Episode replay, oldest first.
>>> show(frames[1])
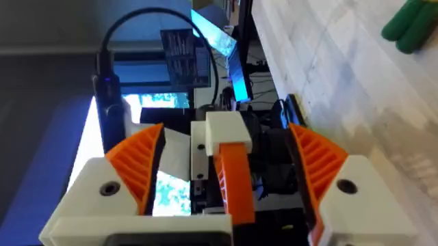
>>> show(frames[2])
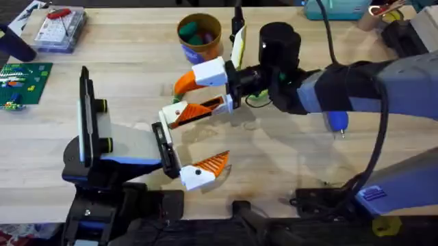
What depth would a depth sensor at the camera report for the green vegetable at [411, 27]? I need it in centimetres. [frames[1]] 19
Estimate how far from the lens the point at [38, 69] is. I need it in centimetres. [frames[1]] 349
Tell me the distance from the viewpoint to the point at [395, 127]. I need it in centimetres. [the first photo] 23
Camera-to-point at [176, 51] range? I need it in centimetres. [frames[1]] 204
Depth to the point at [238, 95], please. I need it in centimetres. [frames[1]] 116
